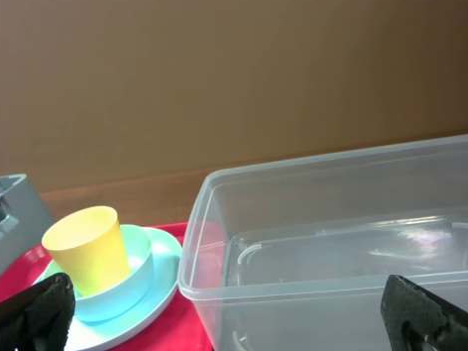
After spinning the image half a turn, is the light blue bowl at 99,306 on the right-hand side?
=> yes
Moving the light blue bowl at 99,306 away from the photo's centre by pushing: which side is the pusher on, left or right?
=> right
